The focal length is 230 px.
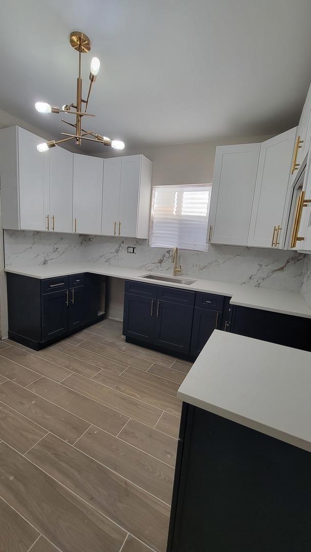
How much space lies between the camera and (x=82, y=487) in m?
1.29

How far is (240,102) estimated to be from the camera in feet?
6.63

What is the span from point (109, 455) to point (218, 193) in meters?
2.56

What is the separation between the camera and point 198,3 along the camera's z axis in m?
1.21

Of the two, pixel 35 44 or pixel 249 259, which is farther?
pixel 249 259

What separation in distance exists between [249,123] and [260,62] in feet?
2.77

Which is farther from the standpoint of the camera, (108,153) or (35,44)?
(108,153)

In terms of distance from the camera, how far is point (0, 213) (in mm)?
2600

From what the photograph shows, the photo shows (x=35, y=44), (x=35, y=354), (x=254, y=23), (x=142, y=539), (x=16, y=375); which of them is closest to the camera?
(x=142, y=539)

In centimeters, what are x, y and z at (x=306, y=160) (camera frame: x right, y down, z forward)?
(89, -68, 133)

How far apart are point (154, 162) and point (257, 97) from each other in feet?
5.10

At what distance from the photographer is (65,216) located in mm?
3068

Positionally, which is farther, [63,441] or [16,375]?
[16,375]

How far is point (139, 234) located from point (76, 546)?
2.77m

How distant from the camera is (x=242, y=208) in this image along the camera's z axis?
2.41 m

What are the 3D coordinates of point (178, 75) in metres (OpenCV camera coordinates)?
(0.18, -1.56, 1.75)

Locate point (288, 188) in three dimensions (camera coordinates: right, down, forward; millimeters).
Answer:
(1182, -781, 2006)

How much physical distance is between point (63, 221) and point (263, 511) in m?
3.18

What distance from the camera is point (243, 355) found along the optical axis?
108 centimetres

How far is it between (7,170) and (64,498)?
2907mm

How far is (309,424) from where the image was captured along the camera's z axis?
0.67 metres

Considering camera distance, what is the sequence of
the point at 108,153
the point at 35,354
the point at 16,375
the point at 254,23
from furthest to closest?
the point at 108,153
the point at 35,354
the point at 16,375
the point at 254,23

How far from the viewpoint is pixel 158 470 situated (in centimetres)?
141
